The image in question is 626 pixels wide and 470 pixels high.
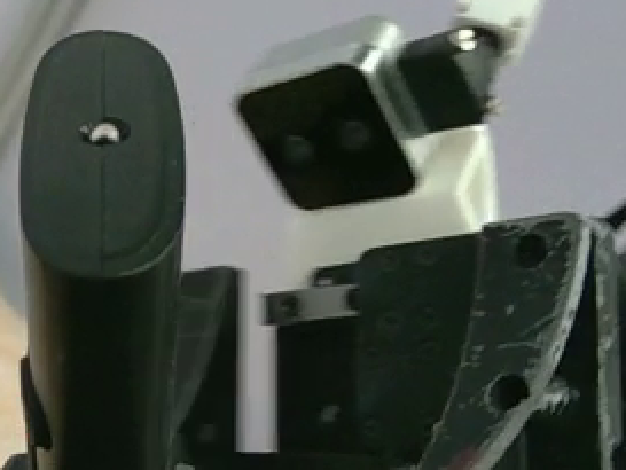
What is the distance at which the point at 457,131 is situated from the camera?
26.9cm

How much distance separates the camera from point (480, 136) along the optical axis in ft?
0.89

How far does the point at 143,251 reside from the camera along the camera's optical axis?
0.256ft

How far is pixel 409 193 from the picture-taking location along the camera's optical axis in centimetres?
27.0

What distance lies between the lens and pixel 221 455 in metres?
0.25

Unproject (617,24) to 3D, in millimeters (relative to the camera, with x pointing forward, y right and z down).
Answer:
(766, 203, -142)

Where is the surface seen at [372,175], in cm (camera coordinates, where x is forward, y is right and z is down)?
(27.0, 1.4, -1.5)

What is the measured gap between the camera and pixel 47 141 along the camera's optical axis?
0.09 meters

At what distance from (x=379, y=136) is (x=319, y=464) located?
0.274ft

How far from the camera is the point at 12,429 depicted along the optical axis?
0.77 metres

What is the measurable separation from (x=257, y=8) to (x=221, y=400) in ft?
2.12

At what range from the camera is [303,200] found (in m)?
0.28

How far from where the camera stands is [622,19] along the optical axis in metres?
0.77

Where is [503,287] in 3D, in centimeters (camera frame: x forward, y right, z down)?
(22.0, 3.8, 1.2)

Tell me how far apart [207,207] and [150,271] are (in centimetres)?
82.9
